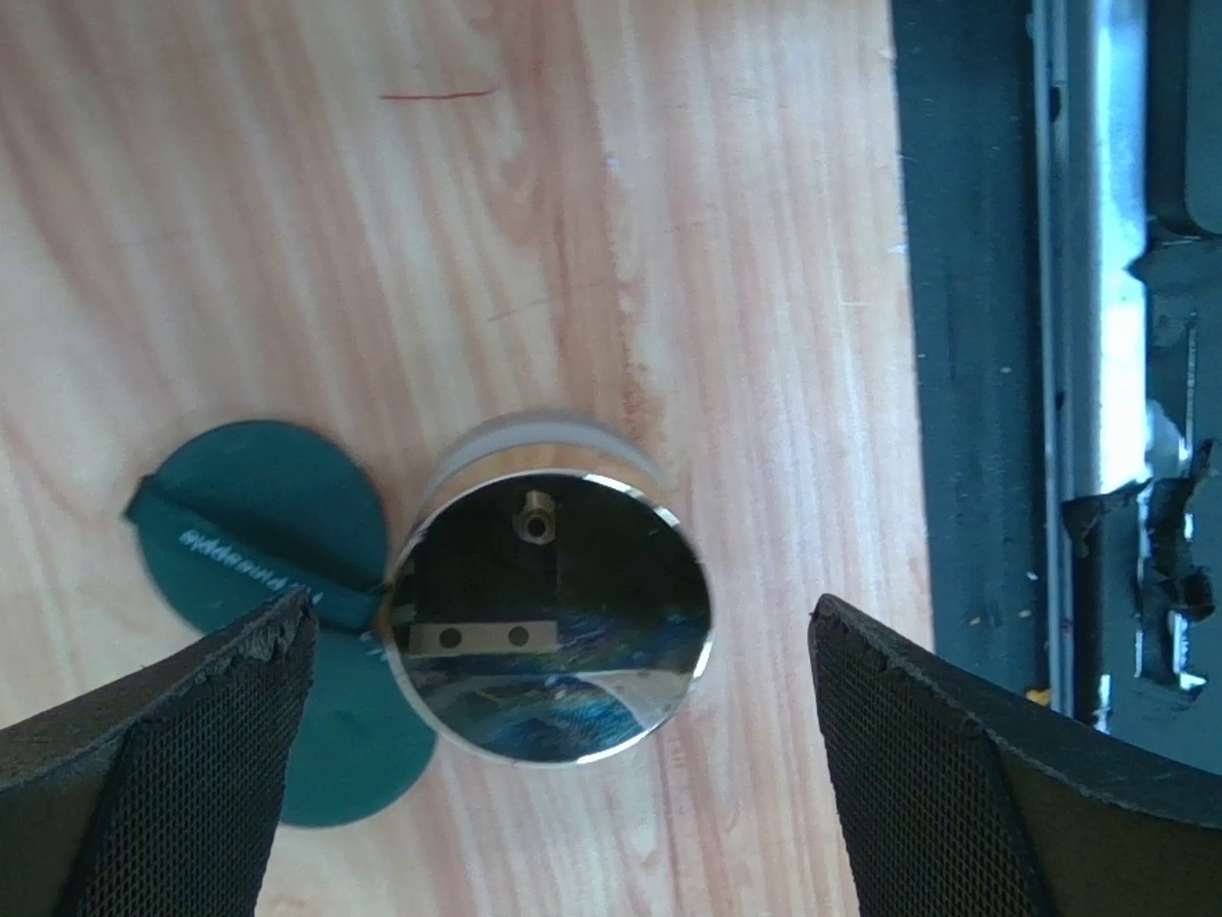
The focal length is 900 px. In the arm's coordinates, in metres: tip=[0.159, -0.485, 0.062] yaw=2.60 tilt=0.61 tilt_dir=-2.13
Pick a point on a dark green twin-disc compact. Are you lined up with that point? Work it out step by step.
Dark green twin-disc compact: at (261, 544)
Spot straight below the gripper: (561, 621)
Error right in the picture ≈ -0.062 m
Error up in the picture ≈ 0.000 m
Picture right, in the arm's axes = (cos(yaw), sin(yaw)) = (cos(2.60), sin(2.60)) = (-0.857, 0.516)
Picture up, in the arm's axes = (-sin(yaw), cos(yaw)) = (-0.516, -0.857)
Move = error right × picture right + error up × picture up = -0.062 × (-0.857, 0.516) + 0.000 × (-0.516, -0.857) = (0.053, -0.032) m
Target = tip + move = (0.159, -0.485) + (0.053, -0.032) = (0.212, -0.517) m
Length of the move = √(0.053² + (-0.032)²) = 0.062 m
Lined up (within 0.02 m)? 0.062 ≥ 0.02, so no
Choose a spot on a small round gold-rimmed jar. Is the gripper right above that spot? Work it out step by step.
Small round gold-rimmed jar: at (553, 591)
Spot straight below the gripper: (561, 621)
Error right in the picture ≈ -0.001 m
Error up in the picture ≈ 0.005 m
Picture right, in the arm's axes = (cos(yaw), sin(yaw)) = (cos(2.60), sin(2.60)) = (-0.857, 0.516)
Picture up, in the arm's axes = (-sin(yaw), cos(yaw)) = (-0.516, -0.857)
Move = error right × picture right + error up × picture up = -0.001 × (-0.857, 0.516) + 0.005 × (-0.516, -0.857) = (-0.002, -0.005) m
Target = tip + move = (0.159, -0.485) + (-0.002, -0.005) = (0.157, -0.490) m
Length of the move = √((-0.002)² + (-0.005)²) = 0.005 m
Lined up (within 0.02 m)? 0.005 < 0.02, so yes
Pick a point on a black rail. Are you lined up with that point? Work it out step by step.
Black rail: at (1000, 313)
Spot straight below the gripper: (561, 621)
Error right in the picture ≈ 0.098 m
Error up in the picture ≈ 0.046 m
Picture right, in the arm's axes = (cos(yaw), sin(yaw)) = (cos(2.60), sin(2.60)) = (-0.857, 0.516)
Picture up, in the arm's axes = (-sin(yaw), cos(yaw)) = (-0.516, -0.857)
Move = error right × picture right + error up × picture up = 0.098 × (-0.857, 0.516) + 0.046 × (-0.516, -0.857) = (-0.108, 0.011) m
Target = tip + move = (0.159, -0.485) + (-0.108, 0.011) = (0.051, -0.474) m
Length of the move = √((-0.108)² + 0.011²) = 0.109 m
Lined up (within 0.02 m)? 0.109 ≥ 0.02, so no
